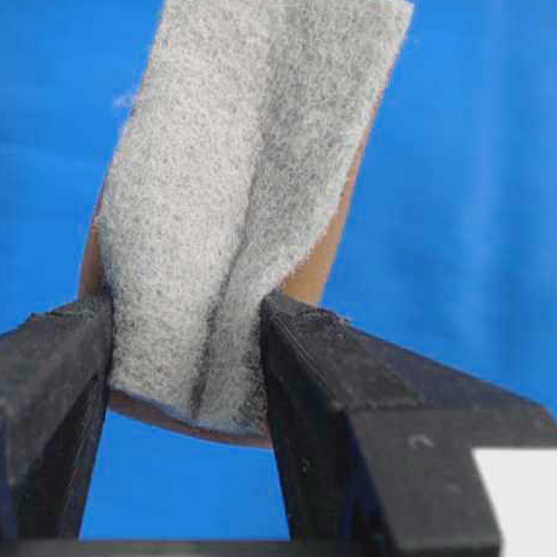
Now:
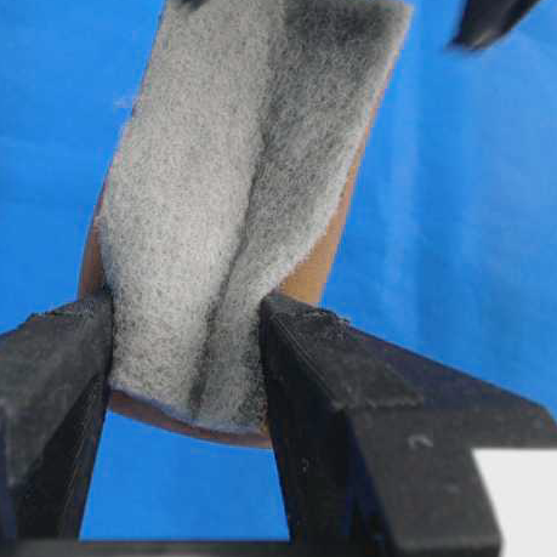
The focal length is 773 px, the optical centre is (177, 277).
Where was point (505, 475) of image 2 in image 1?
on the gripper
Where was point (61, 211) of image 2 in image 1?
hidden
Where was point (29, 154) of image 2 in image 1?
hidden
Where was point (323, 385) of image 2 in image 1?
on the gripper
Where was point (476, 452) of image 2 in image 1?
on the gripper
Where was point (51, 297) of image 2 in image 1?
hidden
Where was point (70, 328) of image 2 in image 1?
on the gripper
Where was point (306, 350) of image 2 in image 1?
on the gripper
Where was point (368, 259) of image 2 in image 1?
[463, 277]
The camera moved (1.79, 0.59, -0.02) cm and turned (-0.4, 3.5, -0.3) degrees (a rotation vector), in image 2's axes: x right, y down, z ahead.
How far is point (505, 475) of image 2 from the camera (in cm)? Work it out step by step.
Match in image 1: it moves with the camera, so can't triangulate
Estimated depth ≈ 7.6 cm
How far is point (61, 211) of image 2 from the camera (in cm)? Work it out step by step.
Match in image 1: hidden, so can't triangulate
Estimated depth ≈ 31.3 cm
